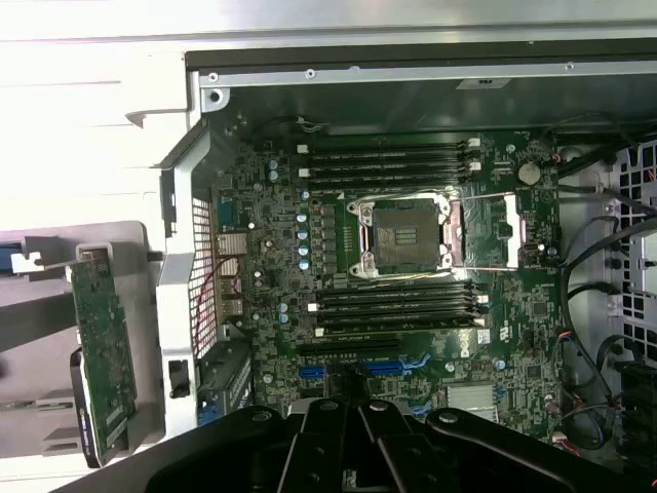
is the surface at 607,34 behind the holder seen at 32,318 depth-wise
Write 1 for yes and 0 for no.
1
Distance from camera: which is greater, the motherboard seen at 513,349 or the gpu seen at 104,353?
the motherboard
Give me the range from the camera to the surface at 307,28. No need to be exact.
367 mm
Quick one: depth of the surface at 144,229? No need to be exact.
372 mm
